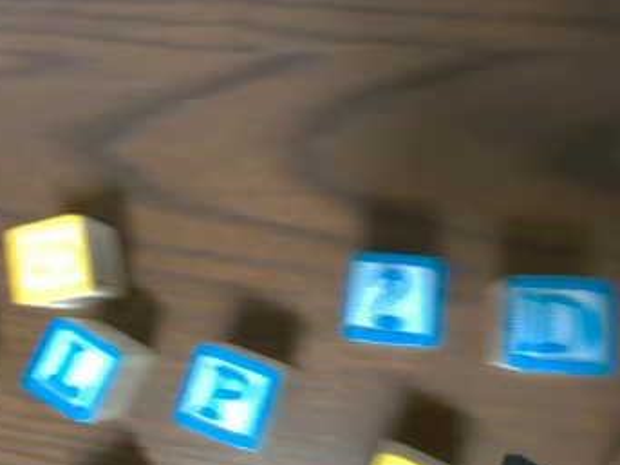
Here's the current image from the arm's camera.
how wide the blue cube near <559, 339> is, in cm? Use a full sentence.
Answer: To fit around the blue cube near <559, 339>, the fingers should spread 3.4 cm.
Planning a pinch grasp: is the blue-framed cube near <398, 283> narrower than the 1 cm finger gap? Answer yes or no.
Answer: no
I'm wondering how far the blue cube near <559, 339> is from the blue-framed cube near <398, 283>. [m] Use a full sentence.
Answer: The distance from the blue-framed cube near <398, 283> to the blue cube near <559, 339> is 0.053 m.
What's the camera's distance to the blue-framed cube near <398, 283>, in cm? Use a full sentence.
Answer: The blue-framed cube near <398, 283> lies at roughly 19.5 cm from the camera.
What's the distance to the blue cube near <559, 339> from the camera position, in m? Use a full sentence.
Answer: The blue cube near <559, 339> lies at roughly 0.184 m from the camera.
